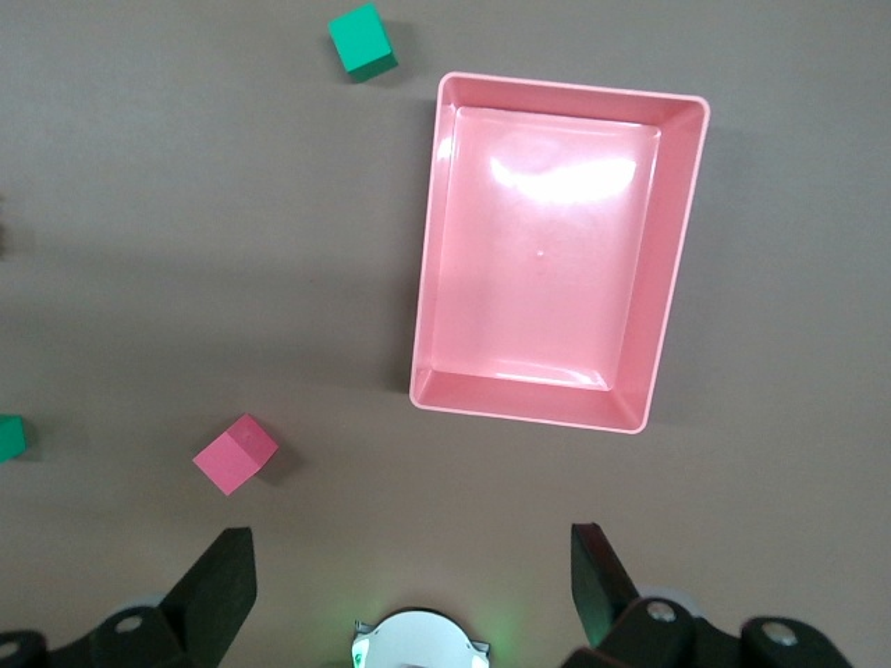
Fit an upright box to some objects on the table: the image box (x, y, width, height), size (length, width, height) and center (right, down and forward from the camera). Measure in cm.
1. green cube: [329, 4, 69, 78]; [5.5, 5.1, 4.8]; [-8.1, -29.2, 54.5] cm
2. pink plastic tray: [411, 74, 298, 359]; [32.8, 24.7, 8.1]; [10.3, -7.8, 56.6] cm
3. pink cube: [194, 413, 84, 82]; [7.0, 6.1, 5.5]; [-25.2, 14.3, 66.1] cm

